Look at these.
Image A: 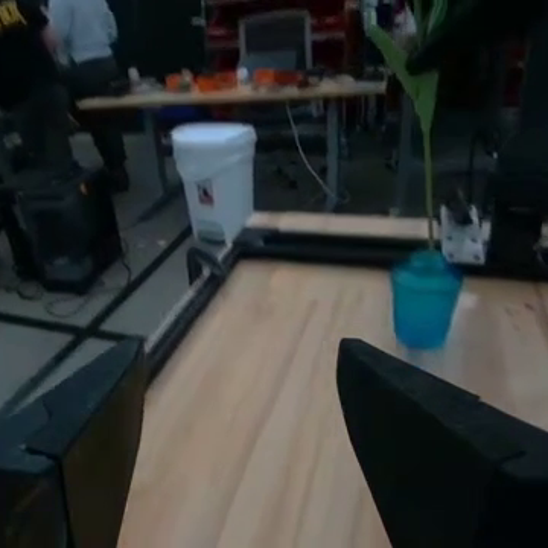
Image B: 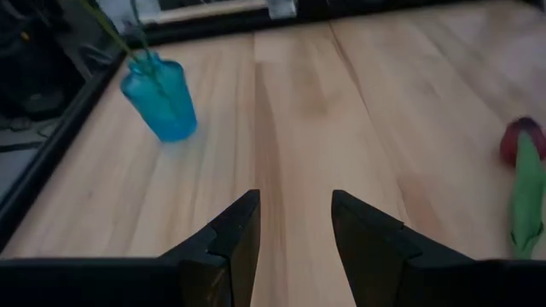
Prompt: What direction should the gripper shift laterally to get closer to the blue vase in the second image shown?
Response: left

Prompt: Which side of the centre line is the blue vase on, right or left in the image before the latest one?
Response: right

